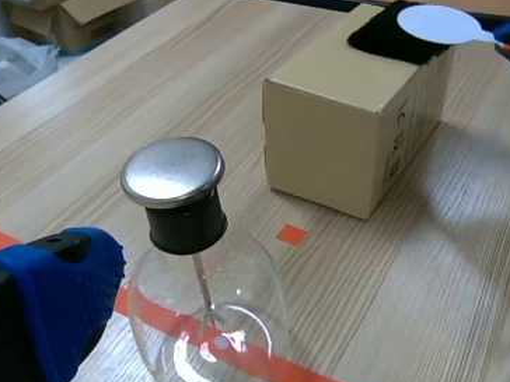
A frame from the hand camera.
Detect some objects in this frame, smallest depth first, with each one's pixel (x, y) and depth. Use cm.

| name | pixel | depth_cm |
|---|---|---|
| brown cardboard box | [342, 122] | 40.2 |
| black cloth | [383, 37] | 45.2 |

